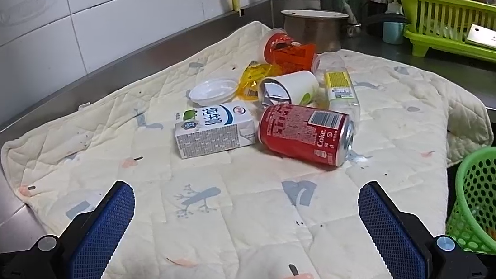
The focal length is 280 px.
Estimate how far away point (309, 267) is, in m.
0.220
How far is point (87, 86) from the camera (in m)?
0.408
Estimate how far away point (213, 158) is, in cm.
37.9
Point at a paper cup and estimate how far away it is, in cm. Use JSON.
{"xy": [297, 87], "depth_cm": 42.6}
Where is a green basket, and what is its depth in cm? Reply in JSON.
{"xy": [441, 20], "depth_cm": 56.4}
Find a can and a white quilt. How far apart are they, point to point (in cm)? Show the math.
Can: pixel (320, 136), depth ~ 31.1 cm
White quilt: pixel (247, 259), depth ~ 23.7 cm
Gap in the image plane ~ 13.8 cm
Depth gap = 31.1 - 23.7 = 7.4 cm
Distance = sqrt(gap in the image plane**2 + depth gap**2) = sqrt(13.8**2 + 7.4**2) = 15.7 cm
